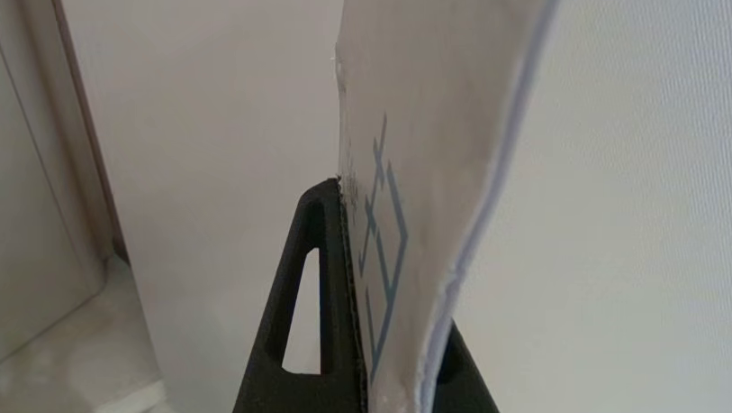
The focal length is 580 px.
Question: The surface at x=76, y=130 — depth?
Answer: Close to 825 millimeters.

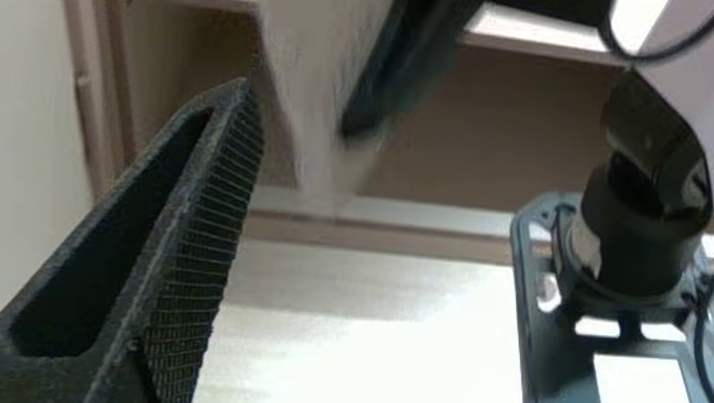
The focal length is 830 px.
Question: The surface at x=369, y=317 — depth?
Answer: Close to 1215 millimeters.

